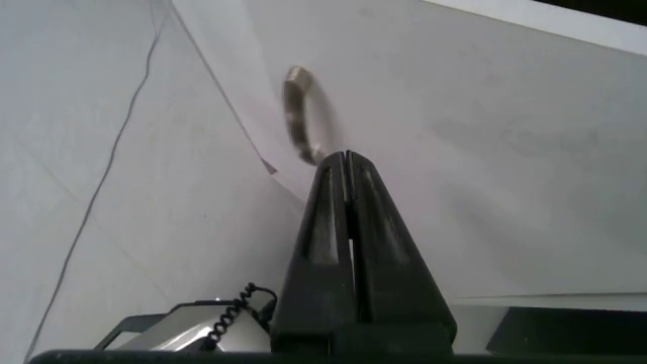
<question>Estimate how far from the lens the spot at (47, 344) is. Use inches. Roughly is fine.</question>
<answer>34 inches</answer>
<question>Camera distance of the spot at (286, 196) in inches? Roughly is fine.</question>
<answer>36 inches</answer>
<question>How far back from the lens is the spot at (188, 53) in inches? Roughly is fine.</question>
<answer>43 inches</answer>
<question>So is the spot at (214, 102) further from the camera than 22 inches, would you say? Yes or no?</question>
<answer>yes</answer>
